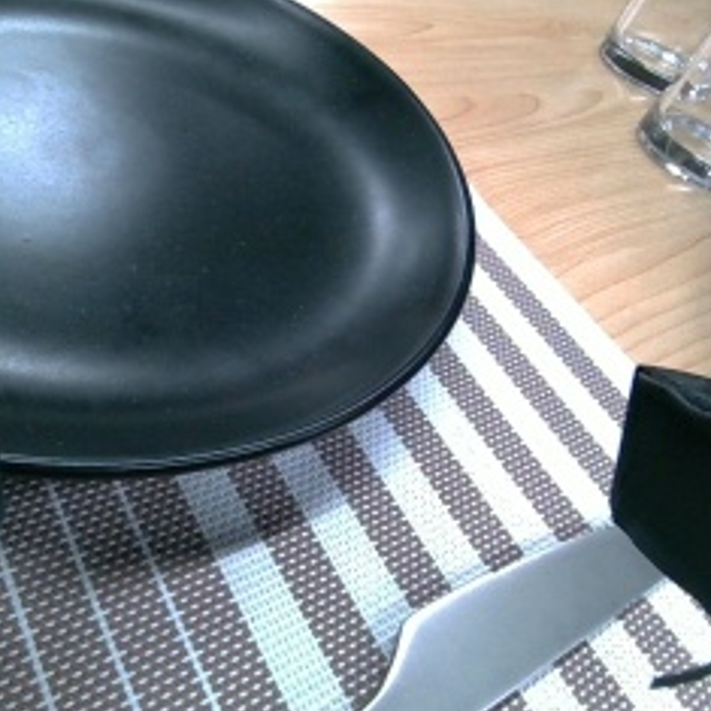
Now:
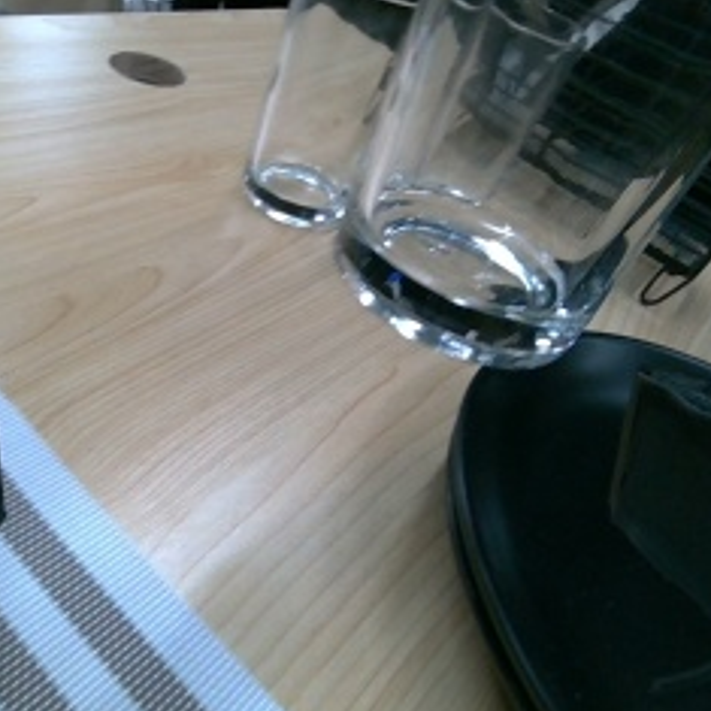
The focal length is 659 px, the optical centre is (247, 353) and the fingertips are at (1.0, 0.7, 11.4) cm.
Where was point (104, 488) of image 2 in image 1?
[517, 227]
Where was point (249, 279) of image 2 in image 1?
[611, 123]
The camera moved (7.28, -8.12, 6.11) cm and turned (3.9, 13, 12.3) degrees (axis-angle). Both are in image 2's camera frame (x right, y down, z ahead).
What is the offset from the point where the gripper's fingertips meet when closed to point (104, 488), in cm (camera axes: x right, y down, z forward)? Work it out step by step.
Match in image 1: (517, 227)
Lens distortion: small
Without the rotation = (517, 227) rotated by (-3.9, -13, -12.3) degrees = (328, 243)
Shift in y = 243 − 488 = -245 px
Pixels from centre = 243 − 353 = -110 px
Depth = (focal length × move down − pixels from centre × move ahead) / shift = (659 × (-8.12) − (-110) × 6.11) / (-245) = (-5351.08 − (-672.1)) / (-245) = -4678.98 / (-245) = 19.1 cm
Right of the camera = (x − centre x) × depth / focal length = (104 − 247) × 19.1 / 659 = -4.1 cm
Down from the camera = (y − centre y) × depth / focal length = (488 − 353) × 19.1 / 659 = 3.9 cm
Offset = (right, down, depth) − fingertips = (-4.1, 3.9, 19.1) − (1.0, 0.7, 11.4) = (-5.1, 3.2, 7.7) cm
Would the fingertips close on that exact spot? no
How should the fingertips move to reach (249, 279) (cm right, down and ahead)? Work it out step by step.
Match in image 1: (611, 123)
Lens distortion: small
Without the rotation = (611, 123) rotated by (-3.9, -13, -12.3) degrees = (385, 139)
Shift in y = 139 − 279 = -140 px
Pixels from centre = 139 − 353 = -214 px
Depth = (focal length × move down − pixels from centre × move ahead) / shift = (659 × (-8.12) − (-214) × 6.11) / (-140) = (-5351.08 − (-1307.54)) / (-140) = -4043.54 / (-140) = 28.9 cm
Right of the camera = (x − centre x) × depth / focal length = (249 − 247) × 28.9 / 659 = 0.1 cm
Down from the camera = (y − centre y) × depth / focal length = (279 − 353) × 28.9 / 659 = -3.2 cm
Offset = (right, down, depth) − fingertips = (0.1, -3.2, 28.9) − (1.0, 0.7, 11.4) = (-0.9, -3.9, 17.5) cm
Would the fingertips close on that exact spot? no
